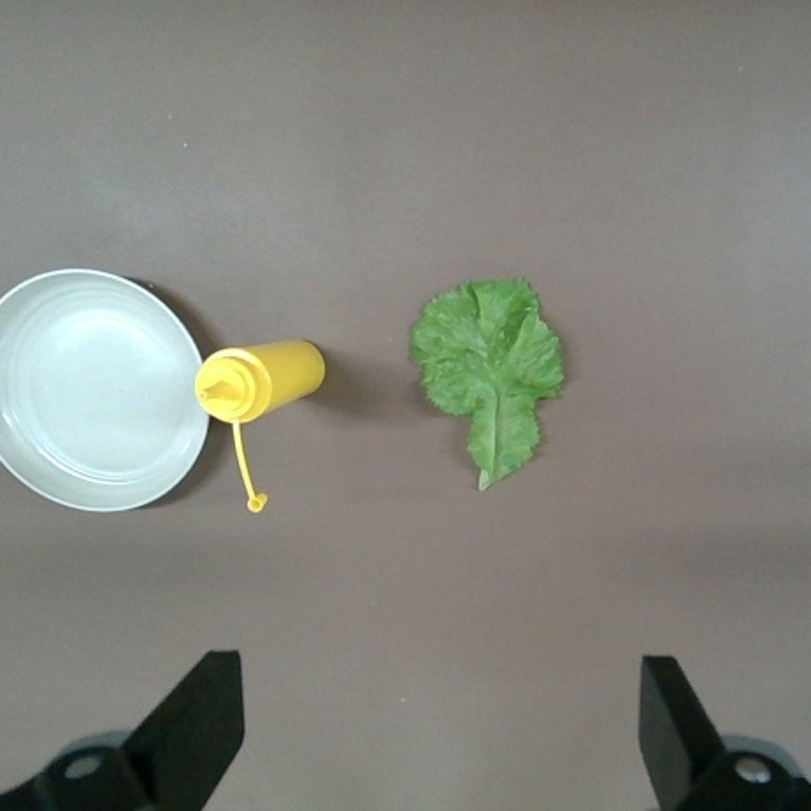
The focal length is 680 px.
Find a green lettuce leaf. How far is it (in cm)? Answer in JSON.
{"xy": [485, 351], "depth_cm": 54.0}
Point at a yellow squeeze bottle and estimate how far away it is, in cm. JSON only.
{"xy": [244, 385], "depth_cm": 41.6}
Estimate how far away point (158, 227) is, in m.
0.547
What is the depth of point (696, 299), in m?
0.541
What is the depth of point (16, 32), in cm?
52.4
